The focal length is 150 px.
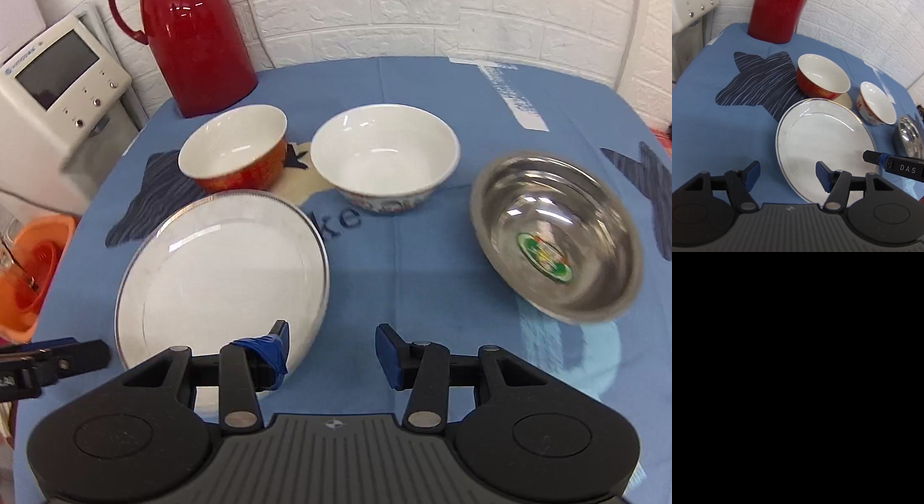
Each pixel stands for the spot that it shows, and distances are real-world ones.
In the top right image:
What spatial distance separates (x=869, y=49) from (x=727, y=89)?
533mm

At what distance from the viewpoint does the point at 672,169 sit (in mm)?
128

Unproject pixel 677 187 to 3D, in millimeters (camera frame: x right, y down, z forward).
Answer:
(-152, 77, 121)

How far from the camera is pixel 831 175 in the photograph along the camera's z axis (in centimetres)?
10.4

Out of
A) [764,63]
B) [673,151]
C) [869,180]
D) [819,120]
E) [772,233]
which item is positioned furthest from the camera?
[764,63]

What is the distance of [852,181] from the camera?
3.45 inches

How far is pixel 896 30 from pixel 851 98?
1.294ft

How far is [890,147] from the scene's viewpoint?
29.5cm

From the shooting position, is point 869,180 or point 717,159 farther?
point 717,159

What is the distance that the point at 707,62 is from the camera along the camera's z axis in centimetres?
23.3

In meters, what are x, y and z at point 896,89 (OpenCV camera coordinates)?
(0.438, -0.165, 0.517)

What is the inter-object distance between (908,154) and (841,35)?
0.436 m

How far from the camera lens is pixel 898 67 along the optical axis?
512mm

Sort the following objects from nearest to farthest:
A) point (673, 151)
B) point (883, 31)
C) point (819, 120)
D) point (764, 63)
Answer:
1. point (673, 151)
2. point (819, 120)
3. point (764, 63)
4. point (883, 31)

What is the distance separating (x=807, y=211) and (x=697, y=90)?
244mm

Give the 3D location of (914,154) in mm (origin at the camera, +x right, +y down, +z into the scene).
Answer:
(323, 75, 298)

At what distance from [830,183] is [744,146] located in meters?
0.129

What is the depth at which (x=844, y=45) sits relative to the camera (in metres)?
0.465

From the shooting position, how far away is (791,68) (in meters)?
0.302

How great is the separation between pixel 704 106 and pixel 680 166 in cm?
9.8

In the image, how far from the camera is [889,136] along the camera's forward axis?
0.315 metres

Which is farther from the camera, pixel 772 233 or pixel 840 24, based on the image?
pixel 840 24

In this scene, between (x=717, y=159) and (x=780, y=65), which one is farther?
(x=780, y=65)
